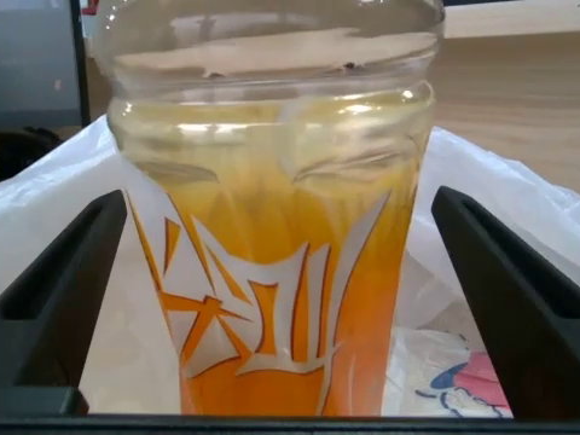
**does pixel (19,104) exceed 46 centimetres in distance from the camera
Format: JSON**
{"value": false}

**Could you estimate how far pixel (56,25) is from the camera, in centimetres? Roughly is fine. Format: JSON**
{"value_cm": 33}

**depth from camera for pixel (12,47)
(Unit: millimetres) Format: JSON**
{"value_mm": 330}

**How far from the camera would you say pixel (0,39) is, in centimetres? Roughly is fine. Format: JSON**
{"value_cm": 33}

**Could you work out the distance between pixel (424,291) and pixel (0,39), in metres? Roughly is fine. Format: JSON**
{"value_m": 0.41}

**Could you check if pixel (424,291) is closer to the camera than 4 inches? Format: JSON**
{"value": false}

